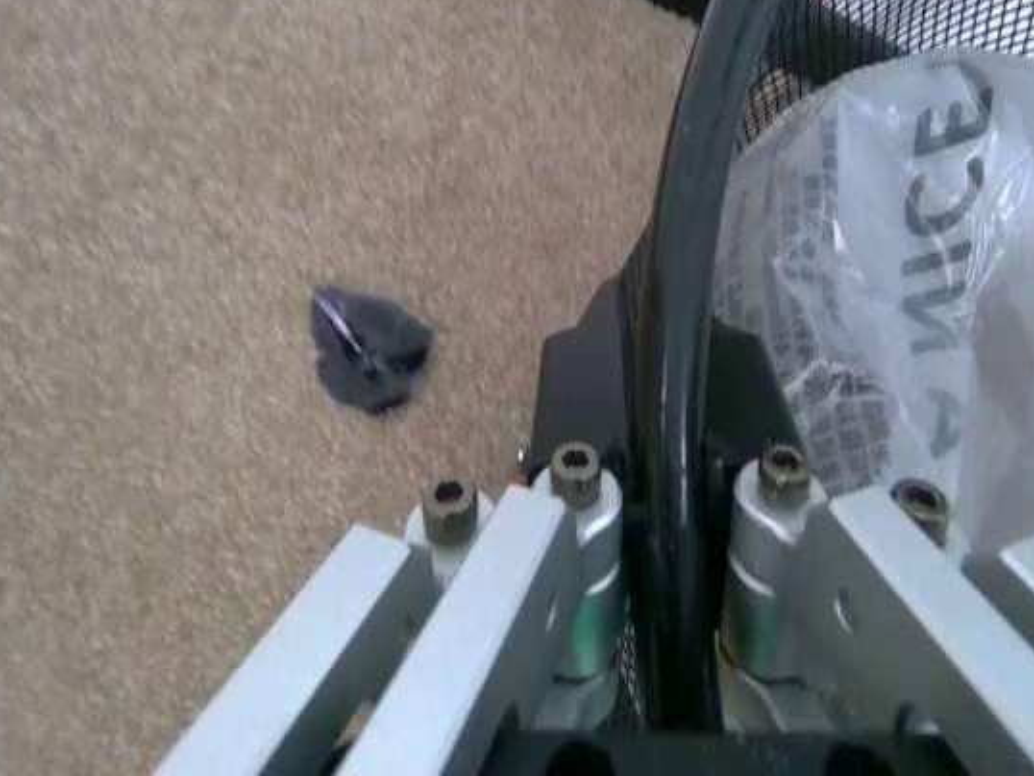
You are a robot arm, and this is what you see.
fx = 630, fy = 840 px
Query: How wide does the small dark scrap near (x=368, y=350) measure (millimetres)? A rough figure will do. Don't use digits.
Result: Fifty-seven millimetres.
Query: Tell me the distance between the trash bin near (x=689, y=239) and the small dark scrap near (x=368, y=350). (Unit: millimetres) A rough figure will do. Don't use digits.
Result: Two hundred sixty-four millimetres.
Query: which is nearer, the trash bin near (x=689, y=239) or the small dark scrap near (x=368, y=350)
Result: The trash bin.
